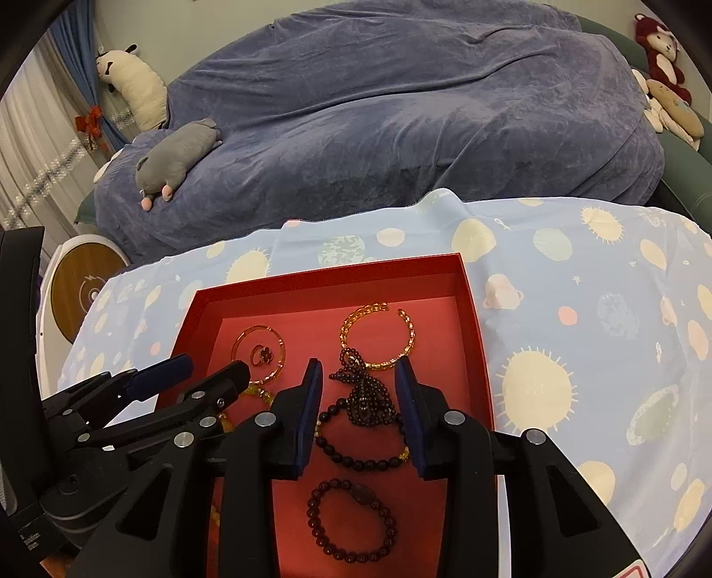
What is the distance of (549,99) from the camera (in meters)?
0.525

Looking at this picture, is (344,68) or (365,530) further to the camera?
(344,68)

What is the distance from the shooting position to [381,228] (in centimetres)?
29.4

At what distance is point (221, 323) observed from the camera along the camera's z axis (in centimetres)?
26.8

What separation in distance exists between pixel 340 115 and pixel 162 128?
1.179 metres

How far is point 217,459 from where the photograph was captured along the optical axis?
0.059 metres

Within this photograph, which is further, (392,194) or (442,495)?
(392,194)

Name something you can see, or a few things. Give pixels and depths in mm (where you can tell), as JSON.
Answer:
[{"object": "grey plush toy", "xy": [178, 156], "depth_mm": 759}, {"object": "dark bead string", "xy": [365, 396]}, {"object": "thin gold bangle", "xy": [260, 354]}, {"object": "dark red bracelet", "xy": [352, 520]}, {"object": "red tray", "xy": [329, 278], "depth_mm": 215}, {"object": "open gold cuff", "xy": [378, 336], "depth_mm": 216}]

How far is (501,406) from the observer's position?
0.155 m

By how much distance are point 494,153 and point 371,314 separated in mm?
619

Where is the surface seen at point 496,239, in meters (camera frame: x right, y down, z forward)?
(0.134, -0.058, 0.237)

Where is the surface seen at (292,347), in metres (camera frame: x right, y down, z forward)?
(-0.056, 0.041, 0.231)

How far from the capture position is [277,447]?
0.067 meters

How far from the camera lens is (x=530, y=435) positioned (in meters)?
0.061

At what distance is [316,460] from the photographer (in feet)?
0.555

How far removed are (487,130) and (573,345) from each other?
0.624 m

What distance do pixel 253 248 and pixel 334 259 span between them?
0.119 m

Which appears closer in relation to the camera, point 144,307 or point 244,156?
point 144,307
